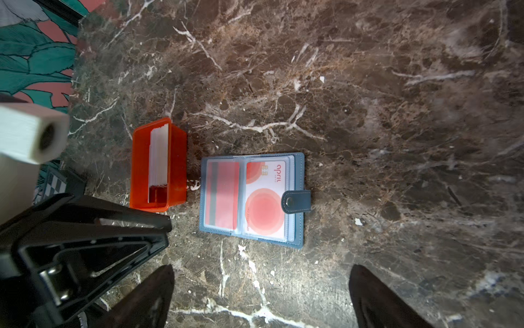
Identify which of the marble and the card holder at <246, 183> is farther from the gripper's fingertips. marble
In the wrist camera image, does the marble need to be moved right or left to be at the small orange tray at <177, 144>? left
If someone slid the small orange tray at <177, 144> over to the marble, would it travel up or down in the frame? up
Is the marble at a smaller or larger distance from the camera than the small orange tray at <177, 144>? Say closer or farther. closer
